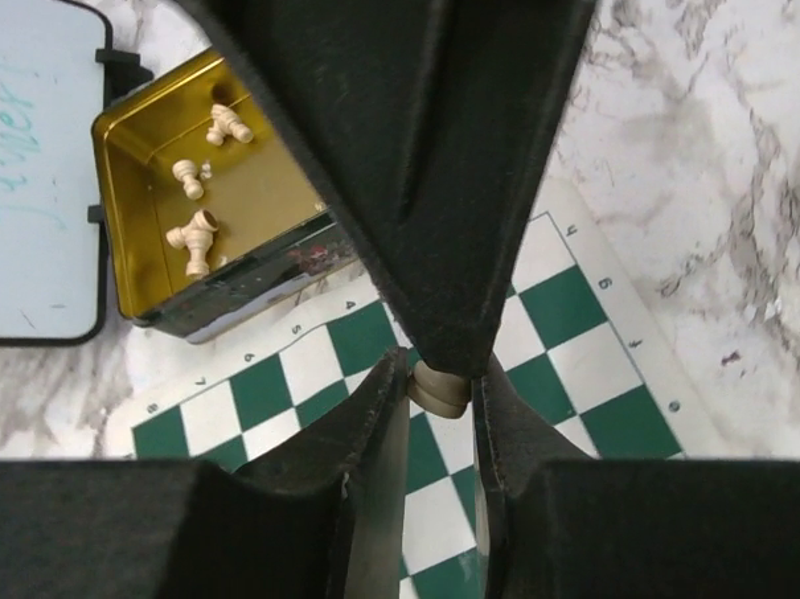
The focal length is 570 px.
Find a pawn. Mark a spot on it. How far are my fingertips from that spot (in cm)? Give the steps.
Where the fingertips would meet: pixel (441, 361), depth ≈ 14.9 cm
Pawn: pixel (185, 172), depth ≈ 40.5 cm
Forward = object depth - fingertip depth = 40.5 - 14.9 = 25.6 cm
Right of the fingertips ≈ -19.4 cm
Down from the fingertips ≈ -10.1 cm
Distance = sqrt(forward^2 + right^2 + down^2) = sqrt(25.6^2 + (-19.4)^2 + (-10.1)^2) = 33.7 cm
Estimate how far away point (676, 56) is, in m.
0.347
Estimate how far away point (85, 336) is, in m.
0.363
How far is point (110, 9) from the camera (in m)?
0.524
